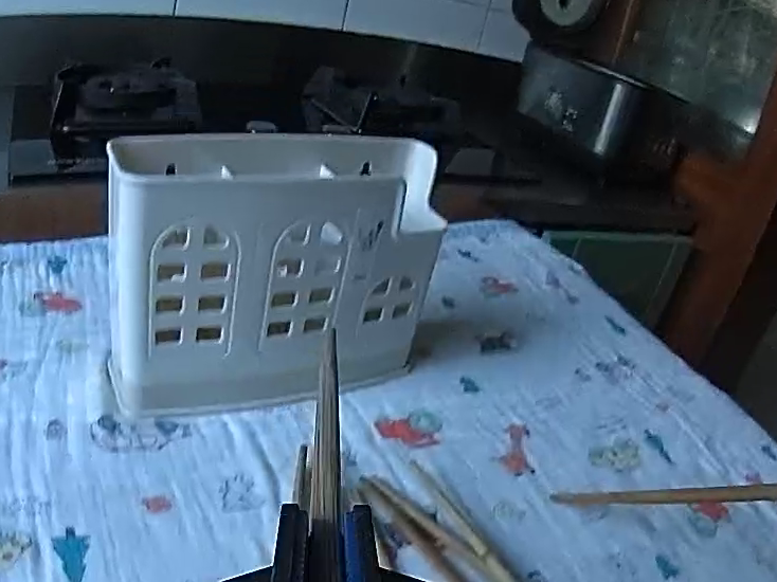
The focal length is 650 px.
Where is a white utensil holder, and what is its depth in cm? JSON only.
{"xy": [274, 285], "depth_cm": 34.2}
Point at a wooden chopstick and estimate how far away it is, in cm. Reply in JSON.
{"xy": [323, 439], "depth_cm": 15.8}
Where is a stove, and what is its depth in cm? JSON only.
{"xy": [131, 98], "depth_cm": 80.6}
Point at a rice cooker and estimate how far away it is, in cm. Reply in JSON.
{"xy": [595, 98], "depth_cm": 99.4}
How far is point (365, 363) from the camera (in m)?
0.414
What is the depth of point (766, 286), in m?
1.088
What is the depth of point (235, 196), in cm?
30.2
